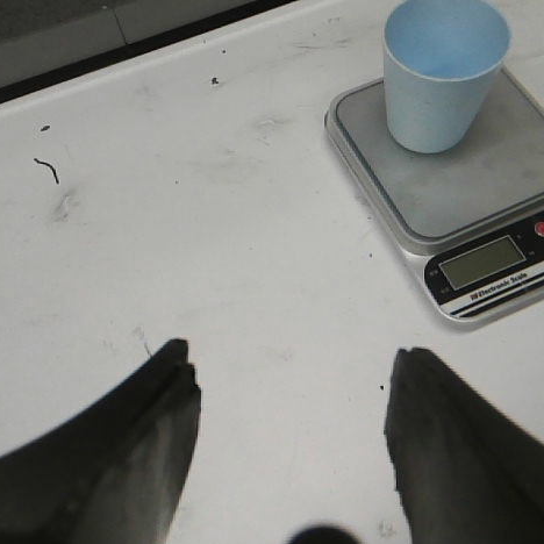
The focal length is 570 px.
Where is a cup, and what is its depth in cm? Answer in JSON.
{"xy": [445, 45], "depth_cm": 37.9}
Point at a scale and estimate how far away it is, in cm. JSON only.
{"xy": [496, 220], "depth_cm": 38.1}
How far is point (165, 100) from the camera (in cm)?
49.0
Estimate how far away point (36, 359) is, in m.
0.38
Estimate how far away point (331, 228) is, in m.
0.42
